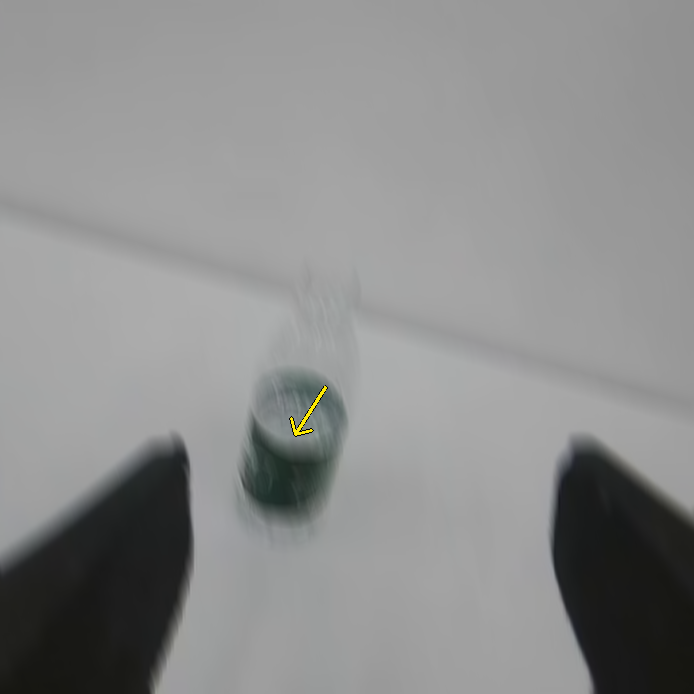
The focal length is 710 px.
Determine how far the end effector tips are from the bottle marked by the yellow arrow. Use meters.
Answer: 0.273 m, roughly.
